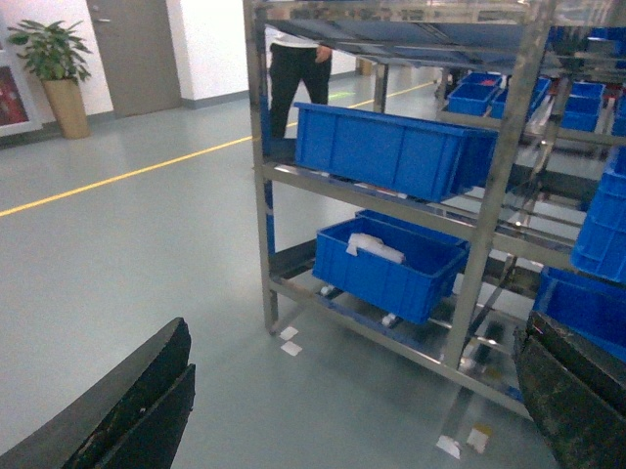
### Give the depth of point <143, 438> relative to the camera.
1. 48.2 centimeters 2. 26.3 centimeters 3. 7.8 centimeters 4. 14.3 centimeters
3

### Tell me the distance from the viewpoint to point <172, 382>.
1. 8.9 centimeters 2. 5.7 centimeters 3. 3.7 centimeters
1

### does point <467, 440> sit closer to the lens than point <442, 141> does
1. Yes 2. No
2

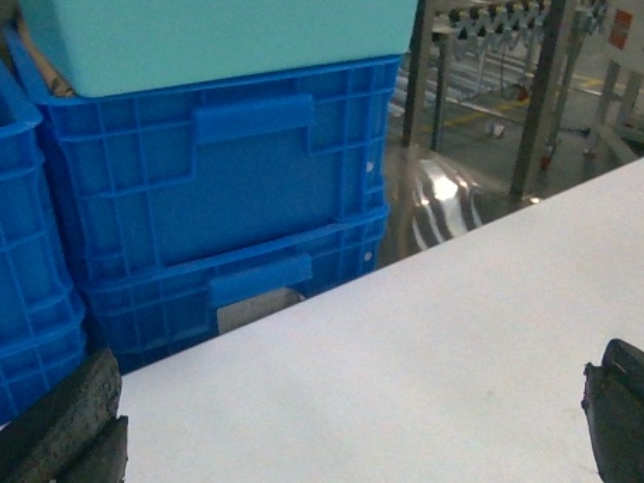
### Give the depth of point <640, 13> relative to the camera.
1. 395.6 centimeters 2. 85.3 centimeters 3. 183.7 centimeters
3

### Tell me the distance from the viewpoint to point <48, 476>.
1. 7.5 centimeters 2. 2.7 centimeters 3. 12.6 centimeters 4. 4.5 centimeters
1

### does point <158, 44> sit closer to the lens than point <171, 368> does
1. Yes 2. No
1

